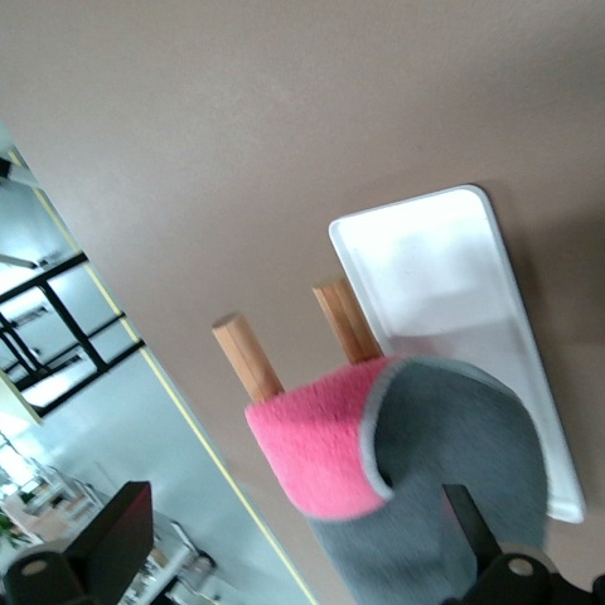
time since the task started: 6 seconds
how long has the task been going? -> 6 seconds
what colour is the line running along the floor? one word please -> yellow
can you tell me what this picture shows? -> a tilted view from a gripper over a brownish table with a white tray, a folded pink and grey cloth and two wooden sticks poking out by it, with a room floor off to the left.
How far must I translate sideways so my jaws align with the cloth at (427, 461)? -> Probably 5.3 cm right.
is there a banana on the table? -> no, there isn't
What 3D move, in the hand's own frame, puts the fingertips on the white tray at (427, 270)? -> It needs 6.5 cm right, 7.3 cm up and 11.7 cm forward.
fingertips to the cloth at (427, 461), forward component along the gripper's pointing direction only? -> That'd be 4.6 cm.
